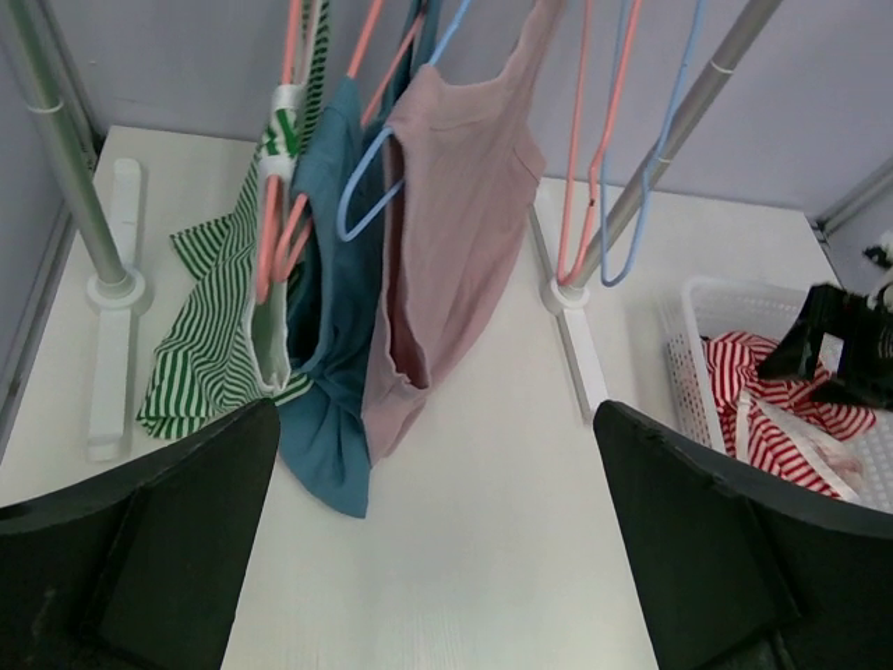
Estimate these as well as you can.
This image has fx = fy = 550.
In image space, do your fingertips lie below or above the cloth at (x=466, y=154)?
below
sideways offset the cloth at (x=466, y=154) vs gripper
right: 1.3 cm
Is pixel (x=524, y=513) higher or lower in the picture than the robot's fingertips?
lower
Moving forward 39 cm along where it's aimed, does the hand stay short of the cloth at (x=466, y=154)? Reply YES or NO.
NO
